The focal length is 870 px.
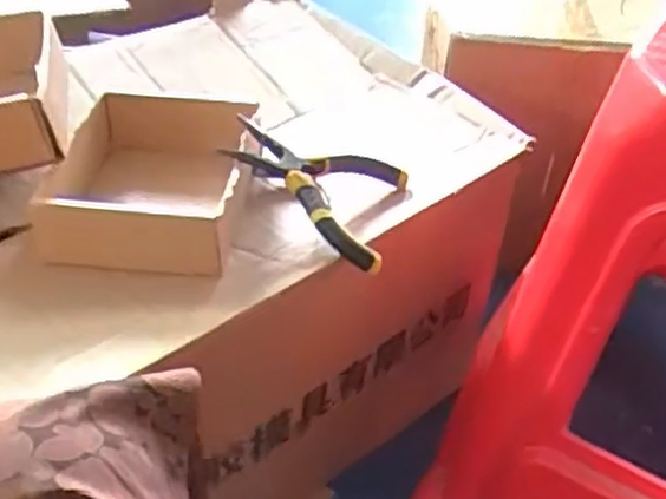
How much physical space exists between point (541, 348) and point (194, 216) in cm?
26.8

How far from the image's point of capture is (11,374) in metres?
0.544

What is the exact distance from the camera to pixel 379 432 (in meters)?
0.871

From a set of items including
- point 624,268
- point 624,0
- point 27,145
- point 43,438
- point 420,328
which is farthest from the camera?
point 624,0

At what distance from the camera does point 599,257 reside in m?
0.565

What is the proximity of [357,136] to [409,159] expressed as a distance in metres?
0.053

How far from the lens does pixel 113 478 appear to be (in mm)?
367

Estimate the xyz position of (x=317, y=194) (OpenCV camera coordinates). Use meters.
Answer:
(-0.011, -0.041, 0.649)

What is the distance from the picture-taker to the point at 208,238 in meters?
0.609

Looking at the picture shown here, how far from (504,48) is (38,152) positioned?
19.93 inches

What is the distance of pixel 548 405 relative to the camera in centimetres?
64.9

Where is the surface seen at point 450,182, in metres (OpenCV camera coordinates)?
(0.100, -0.057, 0.733)

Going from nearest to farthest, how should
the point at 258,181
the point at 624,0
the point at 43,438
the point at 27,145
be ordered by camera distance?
1. the point at 43,438
2. the point at 27,145
3. the point at 258,181
4. the point at 624,0

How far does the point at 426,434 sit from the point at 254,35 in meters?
0.451

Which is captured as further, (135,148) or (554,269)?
(135,148)

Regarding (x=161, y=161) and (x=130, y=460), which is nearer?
(x=130, y=460)

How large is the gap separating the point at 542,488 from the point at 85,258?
0.383m

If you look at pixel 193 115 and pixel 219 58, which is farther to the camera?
pixel 219 58

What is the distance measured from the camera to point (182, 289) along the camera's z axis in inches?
24.03

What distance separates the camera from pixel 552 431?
0.657 m

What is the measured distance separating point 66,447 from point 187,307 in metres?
0.241

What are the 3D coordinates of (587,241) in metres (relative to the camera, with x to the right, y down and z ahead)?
(0.170, -0.005, 0.568)

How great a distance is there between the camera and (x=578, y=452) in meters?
0.652
